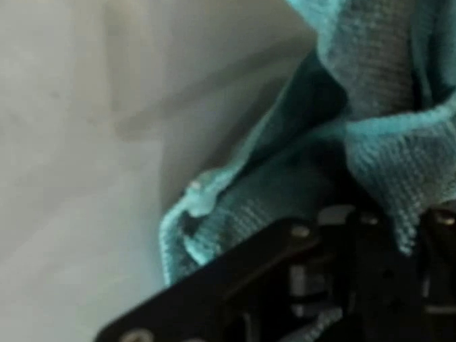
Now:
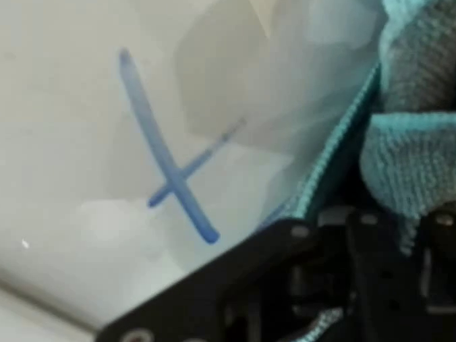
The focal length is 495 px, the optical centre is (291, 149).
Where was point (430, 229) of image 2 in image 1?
on the gripper
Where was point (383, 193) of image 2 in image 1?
moved
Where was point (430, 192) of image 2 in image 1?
moved
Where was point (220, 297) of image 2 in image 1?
on the gripper
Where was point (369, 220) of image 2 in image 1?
on the gripper
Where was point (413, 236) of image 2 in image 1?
on the gripper
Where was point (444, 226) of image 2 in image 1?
on the gripper
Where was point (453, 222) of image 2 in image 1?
on the gripper
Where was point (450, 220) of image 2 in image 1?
on the gripper
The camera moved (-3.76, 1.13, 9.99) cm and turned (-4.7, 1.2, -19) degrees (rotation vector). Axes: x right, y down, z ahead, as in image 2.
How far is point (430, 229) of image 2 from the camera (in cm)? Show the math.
In image 1: it moves with the camera, so can't triangulate
Depth ~ 12.9 cm
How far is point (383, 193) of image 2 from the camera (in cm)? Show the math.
In image 1: it moved, so can't triangulate
Depth ~ 13.6 cm
